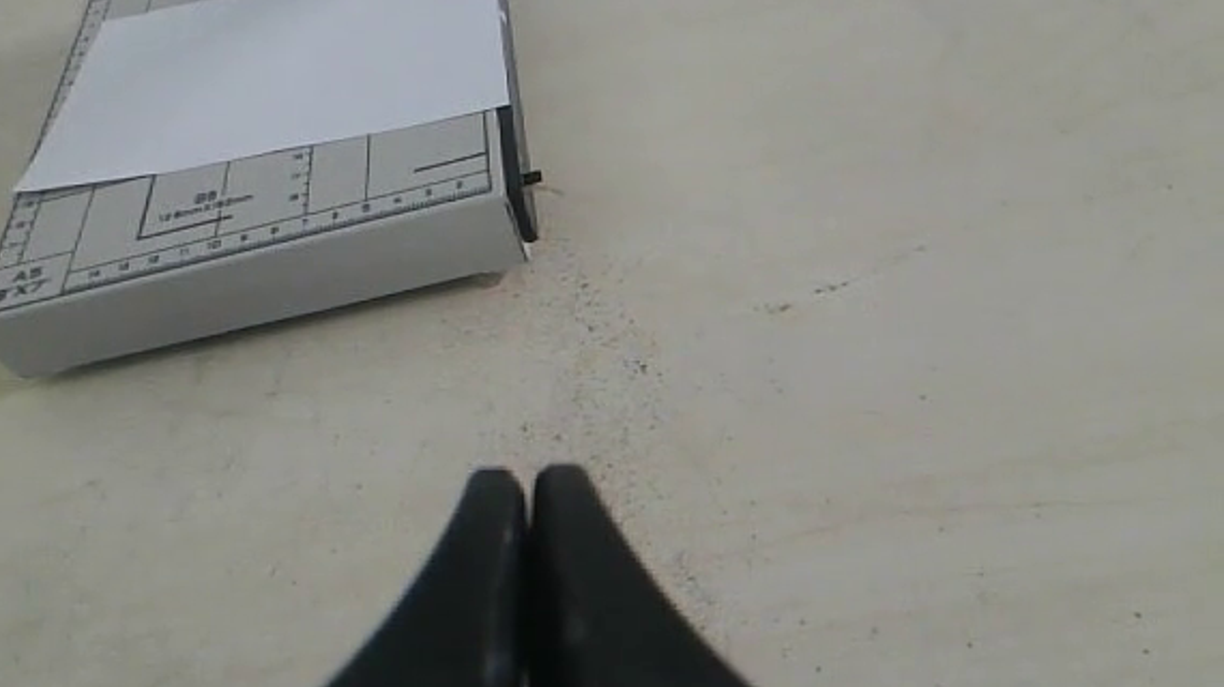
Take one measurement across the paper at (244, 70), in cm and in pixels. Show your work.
Physical size: about 17.4 cm
Edge pixels: (63, 107), (501, 20)
Size in pixels = sqrt((501 - 63)^2 + (107 - 20)^2) = 447 px
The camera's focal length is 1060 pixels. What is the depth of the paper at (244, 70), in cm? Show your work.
Depth = focal length * physical size / size in pixels = 1060 * 17.4 / 447 = 41.3 cm
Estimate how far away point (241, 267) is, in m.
0.329
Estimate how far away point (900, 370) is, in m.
0.284
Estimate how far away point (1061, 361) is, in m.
0.274
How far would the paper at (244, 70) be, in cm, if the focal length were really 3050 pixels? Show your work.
Depth = focal length * physical size / size in pixels = 3050 * 17.4 / 447 = 118.7 cm
